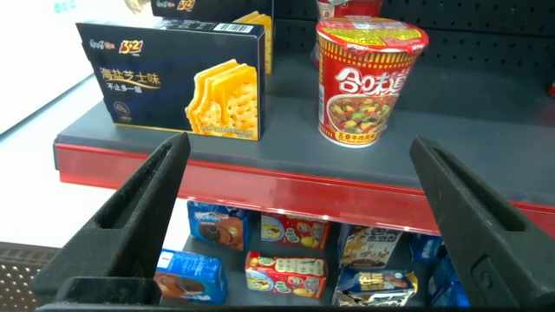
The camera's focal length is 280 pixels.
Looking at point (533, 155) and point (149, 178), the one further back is point (533, 155).
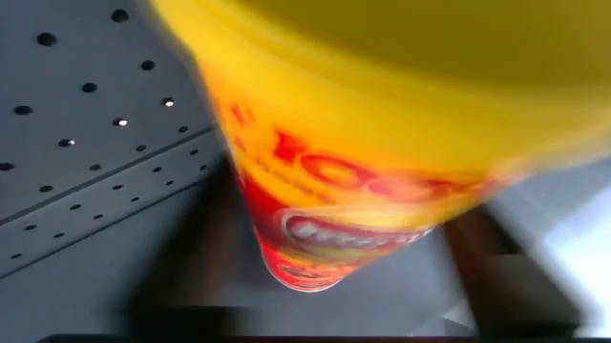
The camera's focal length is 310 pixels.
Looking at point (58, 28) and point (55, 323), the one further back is point (55, 323).
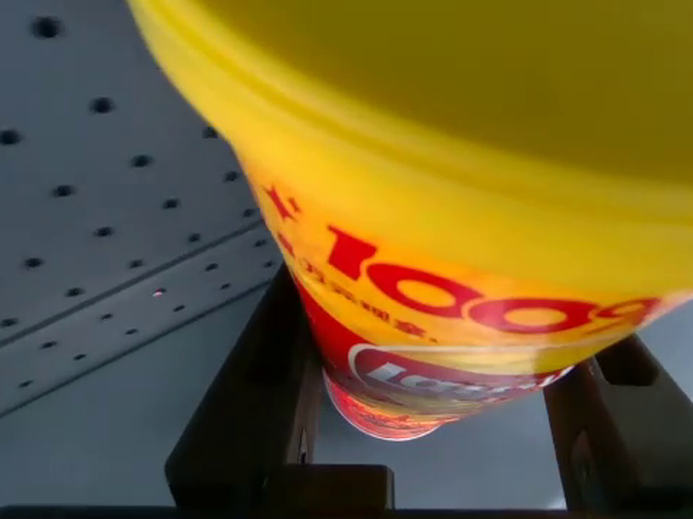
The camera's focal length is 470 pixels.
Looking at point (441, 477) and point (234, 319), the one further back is point (234, 319).
